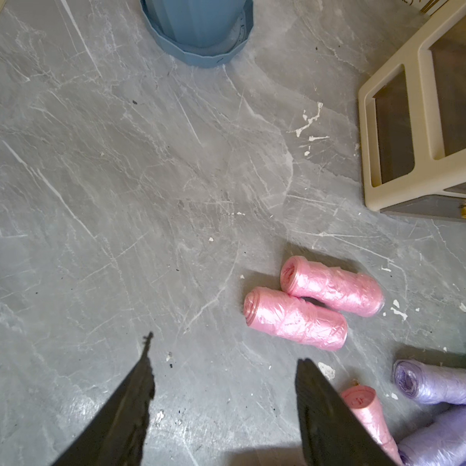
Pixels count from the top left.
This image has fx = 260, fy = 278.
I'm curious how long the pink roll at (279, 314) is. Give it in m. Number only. 0.104
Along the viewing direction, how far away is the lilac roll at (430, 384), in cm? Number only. 26.5
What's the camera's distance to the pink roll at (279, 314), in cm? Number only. 24.5
